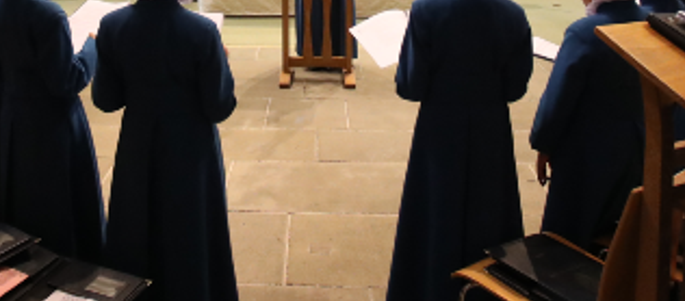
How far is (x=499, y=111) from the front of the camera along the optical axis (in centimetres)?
322

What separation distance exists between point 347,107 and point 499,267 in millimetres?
4231

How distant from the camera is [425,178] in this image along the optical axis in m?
3.28

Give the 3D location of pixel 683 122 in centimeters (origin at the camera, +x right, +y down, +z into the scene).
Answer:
(136, -12, 446)

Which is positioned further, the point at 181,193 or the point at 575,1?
the point at 575,1

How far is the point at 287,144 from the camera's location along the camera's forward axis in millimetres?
6253

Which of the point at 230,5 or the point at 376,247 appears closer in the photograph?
the point at 376,247

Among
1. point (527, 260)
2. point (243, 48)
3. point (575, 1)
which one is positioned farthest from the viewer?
point (575, 1)

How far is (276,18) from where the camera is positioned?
10.9 metres

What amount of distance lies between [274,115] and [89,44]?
3.49 m

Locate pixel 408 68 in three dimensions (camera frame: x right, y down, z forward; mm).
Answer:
(192, -243, 3211)

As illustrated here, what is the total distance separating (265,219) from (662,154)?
9.21 ft

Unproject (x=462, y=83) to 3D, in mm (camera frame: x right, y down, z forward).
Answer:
(346, -196, 3185)

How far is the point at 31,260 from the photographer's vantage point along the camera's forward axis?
9.79 ft

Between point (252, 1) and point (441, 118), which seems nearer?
point (441, 118)

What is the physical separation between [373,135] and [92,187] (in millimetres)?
3128

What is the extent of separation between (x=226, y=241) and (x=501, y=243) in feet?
2.62

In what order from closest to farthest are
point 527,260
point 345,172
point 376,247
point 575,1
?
point 527,260, point 376,247, point 345,172, point 575,1

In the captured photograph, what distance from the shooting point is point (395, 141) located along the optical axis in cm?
633

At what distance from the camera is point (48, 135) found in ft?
10.9

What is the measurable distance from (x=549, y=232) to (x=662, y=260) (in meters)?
0.84

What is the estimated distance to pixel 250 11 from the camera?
420 inches

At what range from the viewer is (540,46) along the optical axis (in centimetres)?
333
